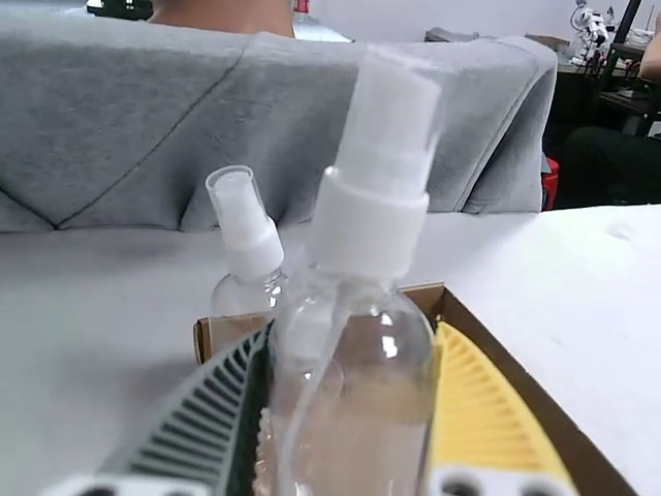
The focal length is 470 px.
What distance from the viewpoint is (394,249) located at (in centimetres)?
10.1

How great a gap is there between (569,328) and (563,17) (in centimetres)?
250.7

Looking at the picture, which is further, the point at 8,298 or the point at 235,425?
the point at 8,298

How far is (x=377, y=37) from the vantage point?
2178 mm

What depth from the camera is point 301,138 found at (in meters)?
0.318

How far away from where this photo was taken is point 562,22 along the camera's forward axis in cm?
234.6

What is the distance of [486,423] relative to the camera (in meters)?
0.091

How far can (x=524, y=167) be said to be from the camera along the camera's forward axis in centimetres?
43.6

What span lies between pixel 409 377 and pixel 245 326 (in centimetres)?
11.0

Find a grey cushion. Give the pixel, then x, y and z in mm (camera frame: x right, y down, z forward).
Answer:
(156,124), at (-110, -78, 293)

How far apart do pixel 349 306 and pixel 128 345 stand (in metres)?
0.251

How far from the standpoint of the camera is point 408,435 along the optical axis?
0.103 metres

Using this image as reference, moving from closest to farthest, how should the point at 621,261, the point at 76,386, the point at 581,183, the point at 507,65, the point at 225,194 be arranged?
the point at 225,194 → the point at 76,386 → the point at 507,65 → the point at 621,261 → the point at 581,183

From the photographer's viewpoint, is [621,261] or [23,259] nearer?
[23,259]

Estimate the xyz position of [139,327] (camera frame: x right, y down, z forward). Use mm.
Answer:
(-133, 54, 324)

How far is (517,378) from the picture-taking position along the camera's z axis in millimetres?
251

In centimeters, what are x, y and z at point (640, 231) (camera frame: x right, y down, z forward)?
(35.5, -1.9, 53.7)

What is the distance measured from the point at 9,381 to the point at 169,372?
0.090 metres

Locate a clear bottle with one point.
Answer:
(355,363)
